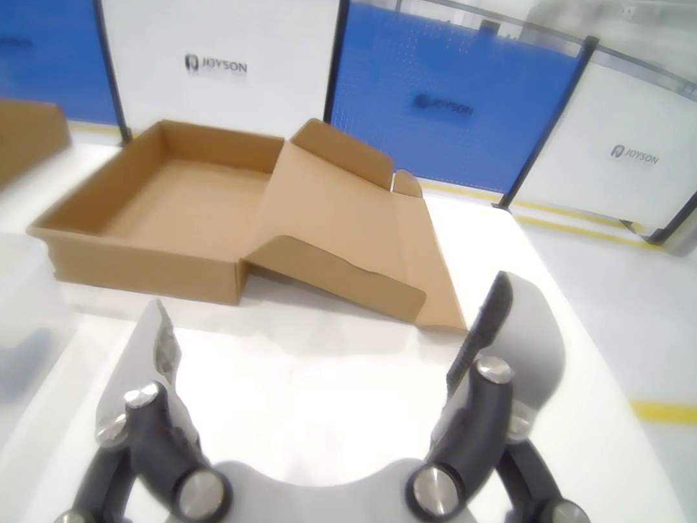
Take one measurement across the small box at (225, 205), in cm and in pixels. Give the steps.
True span ≈ 48.9 cm
Endpoints: (79, 188), (433, 231)
Apparent span = sqrt((433 - 79)^2 + (231 - 188)^2) = 357 px
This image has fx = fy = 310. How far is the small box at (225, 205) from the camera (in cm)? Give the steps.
Depth = focal length * true span / apparent span = 310 * 48.9 / 357 = 42.5 cm
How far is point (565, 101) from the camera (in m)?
1.958
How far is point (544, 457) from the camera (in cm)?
27.3
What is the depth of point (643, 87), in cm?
183.4
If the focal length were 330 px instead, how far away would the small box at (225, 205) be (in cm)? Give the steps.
Depth = focal length * true span / apparent span = 330 * 48.9 / 357 = 45.2 cm
